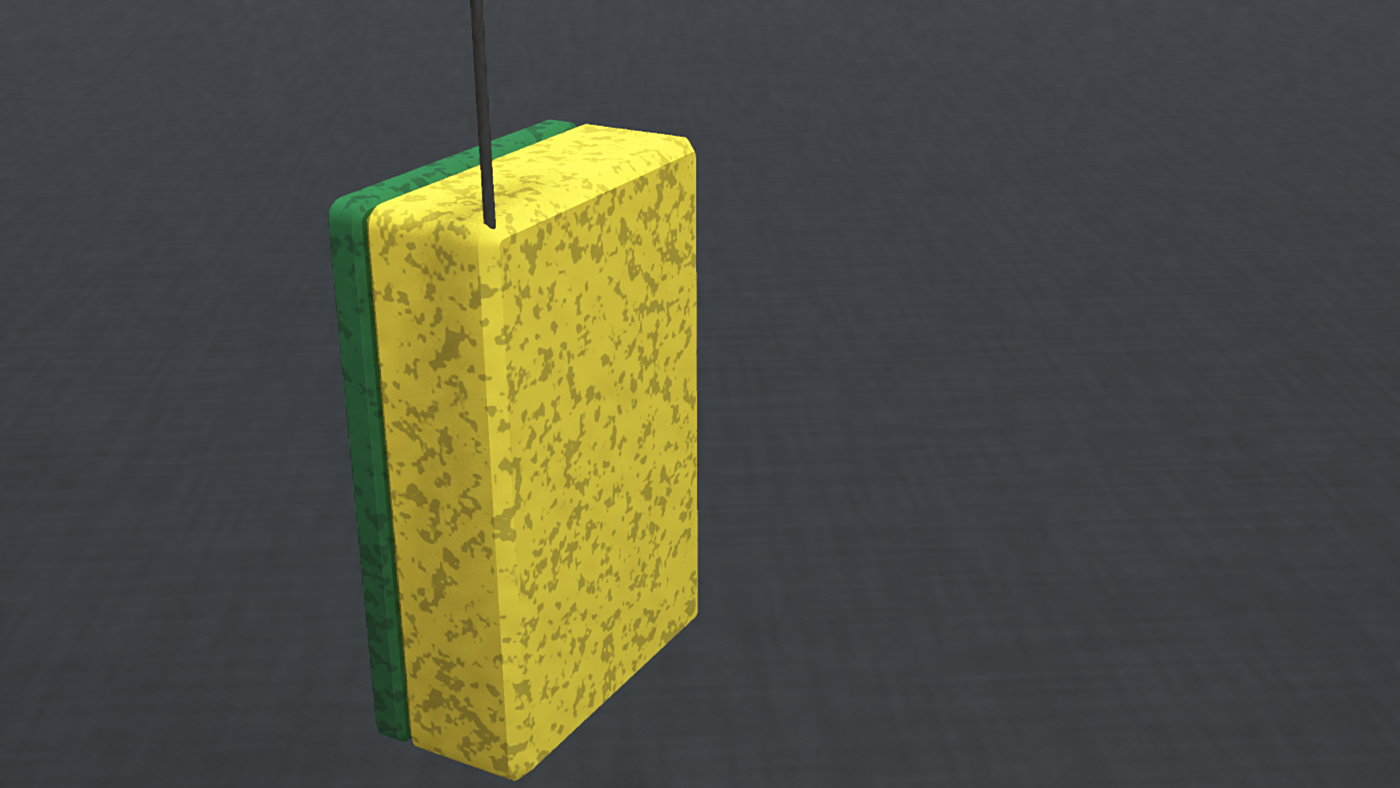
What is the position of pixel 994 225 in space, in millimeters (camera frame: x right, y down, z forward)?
(132, -76, 733)

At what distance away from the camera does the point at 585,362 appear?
0.239 meters

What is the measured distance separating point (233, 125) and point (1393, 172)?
614 millimetres

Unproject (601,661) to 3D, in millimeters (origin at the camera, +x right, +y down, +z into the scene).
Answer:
(-16, 43, 260)

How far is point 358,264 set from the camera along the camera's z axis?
0.225 metres

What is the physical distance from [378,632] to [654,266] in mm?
70

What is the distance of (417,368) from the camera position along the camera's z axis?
22.6 centimetres

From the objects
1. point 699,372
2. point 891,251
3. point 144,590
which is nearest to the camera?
point 144,590

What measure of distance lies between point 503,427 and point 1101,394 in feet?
1.218

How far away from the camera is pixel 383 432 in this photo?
9.28 inches

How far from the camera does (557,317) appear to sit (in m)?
0.230

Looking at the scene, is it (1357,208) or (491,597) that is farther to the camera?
(1357,208)

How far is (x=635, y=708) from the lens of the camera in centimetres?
38.7

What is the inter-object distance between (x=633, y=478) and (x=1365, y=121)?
766 mm

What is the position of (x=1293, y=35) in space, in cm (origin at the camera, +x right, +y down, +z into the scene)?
(41.0, -24.7, 112.8)

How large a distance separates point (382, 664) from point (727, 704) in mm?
152

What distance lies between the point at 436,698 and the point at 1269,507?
1.021 ft

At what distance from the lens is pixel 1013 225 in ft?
2.405

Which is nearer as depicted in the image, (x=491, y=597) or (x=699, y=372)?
(x=491, y=597)

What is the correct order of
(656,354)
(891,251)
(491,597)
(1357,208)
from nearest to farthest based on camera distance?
(491,597) → (656,354) → (891,251) → (1357,208)

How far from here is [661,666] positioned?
403 mm

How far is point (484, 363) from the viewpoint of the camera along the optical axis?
0.219 m

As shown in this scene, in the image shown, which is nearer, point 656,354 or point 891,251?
point 656,354
